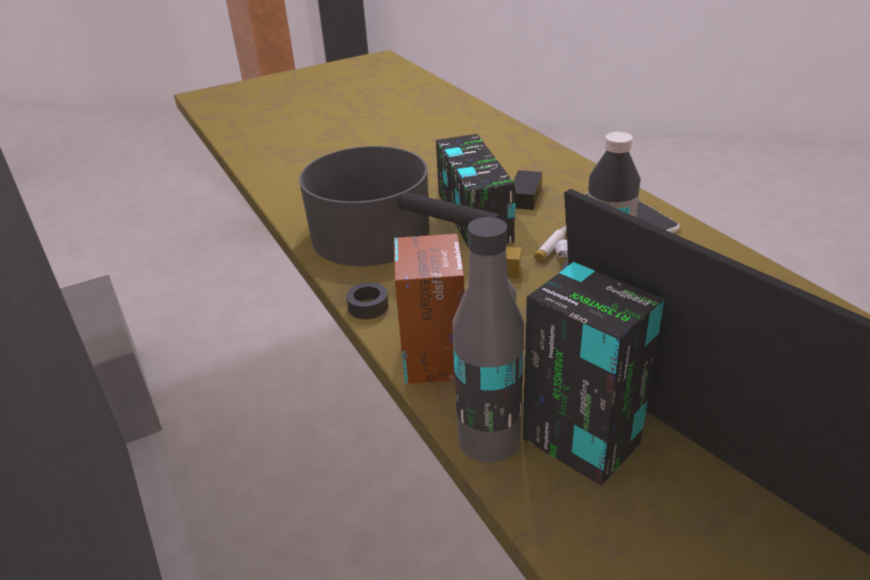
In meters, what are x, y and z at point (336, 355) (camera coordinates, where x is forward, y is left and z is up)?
(2.205, 0.300, -0.201)

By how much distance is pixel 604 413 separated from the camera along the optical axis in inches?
23.08

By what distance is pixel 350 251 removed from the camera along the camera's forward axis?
3.055 feet

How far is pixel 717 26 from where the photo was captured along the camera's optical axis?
3.083 meters

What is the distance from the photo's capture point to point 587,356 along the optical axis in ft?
1.868

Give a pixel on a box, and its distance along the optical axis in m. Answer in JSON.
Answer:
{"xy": [588, 369], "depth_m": 0.575}

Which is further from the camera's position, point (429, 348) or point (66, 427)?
point (66, 427)

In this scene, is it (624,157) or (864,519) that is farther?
(624,157)

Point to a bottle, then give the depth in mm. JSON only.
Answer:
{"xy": [488, 350], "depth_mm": 584}

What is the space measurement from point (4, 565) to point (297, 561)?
119.4cm

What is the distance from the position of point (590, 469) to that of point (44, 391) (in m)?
0.703

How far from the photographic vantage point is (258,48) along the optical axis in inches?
93.89

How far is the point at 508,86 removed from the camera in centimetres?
346.2

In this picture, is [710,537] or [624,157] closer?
[710,537]

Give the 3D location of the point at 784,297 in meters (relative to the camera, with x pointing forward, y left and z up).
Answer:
(0.493, -0.239, -0.005)

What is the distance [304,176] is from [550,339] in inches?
19.75

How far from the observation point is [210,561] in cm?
163.1

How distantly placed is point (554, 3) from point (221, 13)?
5.439 ft

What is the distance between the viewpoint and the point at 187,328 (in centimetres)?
235.5
